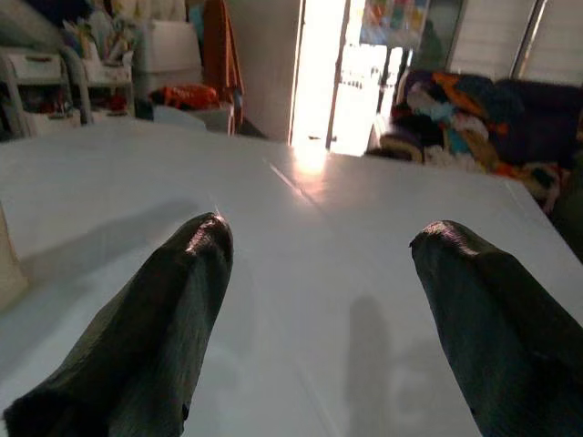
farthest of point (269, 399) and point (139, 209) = point (139, 209)
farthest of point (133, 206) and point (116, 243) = point (133, 206)
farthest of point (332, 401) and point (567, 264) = point (567, 264)
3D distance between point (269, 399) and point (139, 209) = 27.0 cm
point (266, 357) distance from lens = 23.6 cm
